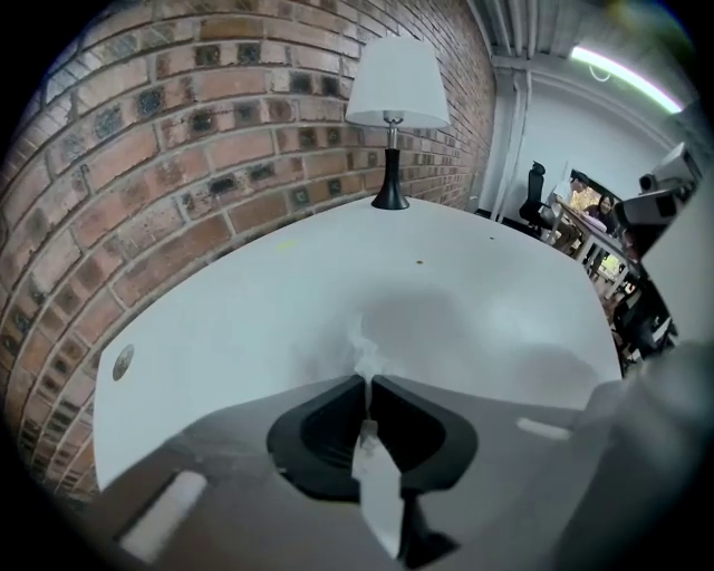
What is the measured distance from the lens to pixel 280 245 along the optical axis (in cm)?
26.0

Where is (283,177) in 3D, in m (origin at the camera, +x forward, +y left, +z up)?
(0.275, 0.153, 0.221)

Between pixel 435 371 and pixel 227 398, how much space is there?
0.162 metres

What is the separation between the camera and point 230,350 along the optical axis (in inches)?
4.97

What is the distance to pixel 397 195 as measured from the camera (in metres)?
0.363

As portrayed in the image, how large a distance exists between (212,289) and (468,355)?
30.6cm

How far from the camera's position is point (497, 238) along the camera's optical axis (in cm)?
27.4

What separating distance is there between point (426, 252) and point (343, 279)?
12.7 centimetres

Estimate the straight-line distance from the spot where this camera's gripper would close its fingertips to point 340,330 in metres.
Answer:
0.047

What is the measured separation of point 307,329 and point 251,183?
0.929 ft

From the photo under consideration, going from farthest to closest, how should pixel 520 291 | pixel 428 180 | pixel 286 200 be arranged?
pixel 428 180 → pixel 286 200 → pixel 520 291

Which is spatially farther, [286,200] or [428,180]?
[428,180]

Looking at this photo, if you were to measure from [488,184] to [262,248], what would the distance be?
3.315 metres

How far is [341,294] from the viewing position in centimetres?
17.4

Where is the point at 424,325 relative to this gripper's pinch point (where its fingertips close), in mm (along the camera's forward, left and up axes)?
(34, -47, 23)

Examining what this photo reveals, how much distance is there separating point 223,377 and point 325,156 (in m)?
0.425

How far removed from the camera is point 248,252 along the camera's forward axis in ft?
0.829

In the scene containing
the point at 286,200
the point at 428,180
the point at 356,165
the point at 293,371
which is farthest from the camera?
the point at 428,180

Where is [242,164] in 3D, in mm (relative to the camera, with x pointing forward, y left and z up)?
(208, 201, 213)

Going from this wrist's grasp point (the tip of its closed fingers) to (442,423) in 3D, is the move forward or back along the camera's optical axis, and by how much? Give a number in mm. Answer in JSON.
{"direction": "back", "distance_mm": 57}

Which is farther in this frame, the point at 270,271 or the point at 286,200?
the point at 286,200

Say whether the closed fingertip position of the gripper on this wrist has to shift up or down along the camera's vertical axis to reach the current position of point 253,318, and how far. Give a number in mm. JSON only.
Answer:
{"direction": "up", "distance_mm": 26}

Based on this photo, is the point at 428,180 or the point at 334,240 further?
the point at 428,180

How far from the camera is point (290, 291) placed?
18.0 centimetres

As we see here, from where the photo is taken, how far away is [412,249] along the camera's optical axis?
23.6cm

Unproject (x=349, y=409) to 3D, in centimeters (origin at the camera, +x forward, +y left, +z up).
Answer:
(8.4, 0.7, -6.8)

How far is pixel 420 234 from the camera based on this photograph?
0.271m
